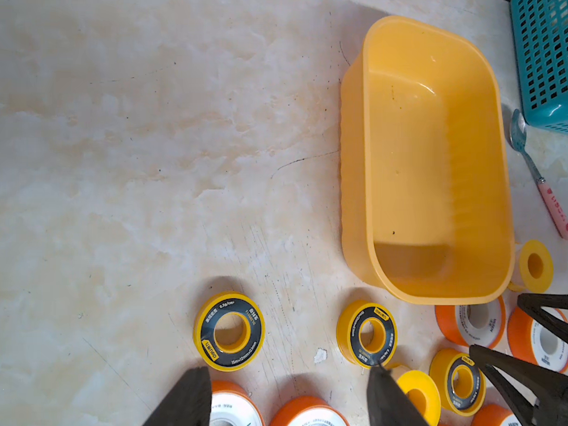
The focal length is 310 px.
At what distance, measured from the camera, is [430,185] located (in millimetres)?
346

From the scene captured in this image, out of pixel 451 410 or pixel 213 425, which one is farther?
pixel 451 410

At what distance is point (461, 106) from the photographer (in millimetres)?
352

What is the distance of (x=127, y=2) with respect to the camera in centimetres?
26.6

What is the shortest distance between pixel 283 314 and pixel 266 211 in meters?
0.086

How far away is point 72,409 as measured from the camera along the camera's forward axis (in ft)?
0.697

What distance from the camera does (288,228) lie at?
28.5 cm

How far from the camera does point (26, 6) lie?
0.788 feet

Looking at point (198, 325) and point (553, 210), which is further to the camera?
point (553, 210)

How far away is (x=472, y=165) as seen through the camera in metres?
0.337

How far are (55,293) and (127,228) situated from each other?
0.204ft

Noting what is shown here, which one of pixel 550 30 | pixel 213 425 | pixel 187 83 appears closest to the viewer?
pixel 213 425

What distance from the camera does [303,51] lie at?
320mm

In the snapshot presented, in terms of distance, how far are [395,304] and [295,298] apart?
0.107 metres

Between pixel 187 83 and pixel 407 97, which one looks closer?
pixel 187 83

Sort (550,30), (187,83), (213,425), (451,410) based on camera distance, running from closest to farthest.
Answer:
(213,425)
(187,83)
(451,410)
(550,30)

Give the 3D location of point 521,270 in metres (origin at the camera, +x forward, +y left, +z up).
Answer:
(0.350, -0.266, -0.060)

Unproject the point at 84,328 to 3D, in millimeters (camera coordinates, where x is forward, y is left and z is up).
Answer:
(221, 143, -78)

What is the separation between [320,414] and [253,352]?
0.070 m

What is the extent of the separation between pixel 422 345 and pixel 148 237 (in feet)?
0.906

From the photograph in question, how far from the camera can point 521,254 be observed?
13.94 inches

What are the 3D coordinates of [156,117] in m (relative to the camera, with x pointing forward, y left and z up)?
(0.260, 0.107, 0.075)

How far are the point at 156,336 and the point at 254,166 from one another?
154mm
